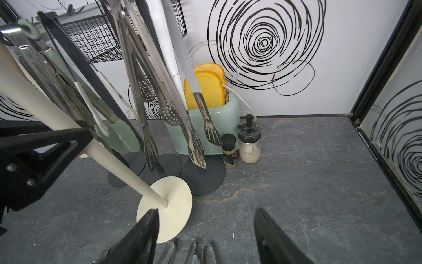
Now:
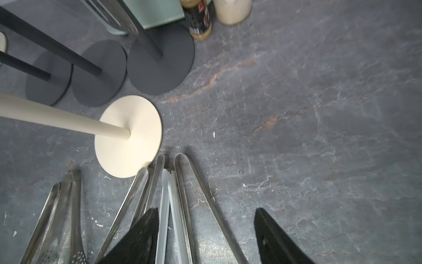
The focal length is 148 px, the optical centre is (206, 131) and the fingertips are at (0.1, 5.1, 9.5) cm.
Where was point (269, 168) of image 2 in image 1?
out of view
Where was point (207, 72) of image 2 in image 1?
[232, 188]
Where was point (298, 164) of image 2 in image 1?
out of view
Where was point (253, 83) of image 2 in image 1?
[261, 202]
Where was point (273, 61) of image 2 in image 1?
[274, 191]
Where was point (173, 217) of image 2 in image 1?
out of view
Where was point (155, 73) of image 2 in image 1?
[198, 181]
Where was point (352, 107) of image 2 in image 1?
[329, 236]
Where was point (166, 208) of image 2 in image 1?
out of view
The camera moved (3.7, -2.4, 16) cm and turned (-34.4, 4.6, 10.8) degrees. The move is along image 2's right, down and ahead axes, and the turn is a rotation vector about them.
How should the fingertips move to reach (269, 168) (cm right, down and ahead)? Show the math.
Same point in image 1: out of view, so can't triangulate
Estimated depth ≈ 20.8 cm
Right of the camera ≈ 8.8 cm
Down from the camera ≈ 4.9 cm
Offset = (right, down, depth) - fingertips = (8.8, 4.9, 20.8) - (0.1, 5.1, 9.5) = (8.7, -0.2, 11.3) cm
If I closed now, would that point be between the fingertips? no
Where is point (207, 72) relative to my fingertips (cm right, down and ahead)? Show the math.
Same point in image 1: (232, 188)
Lens distortion: small, but non-square pixels can throw off triangulation
Estimated depth ≈ 25.6 cm
Right of the camera ≈ 0.2 cm
Down from the camera ≈ -9.5 cm
Offset = (right, down, depth) - fingertips = (0.2, -9.5, 25.6) - (0.1, 5.1, 9.5) = (0.1, -14.6, 16.1) cm
If I closed now, would that point be between the fingertips? no
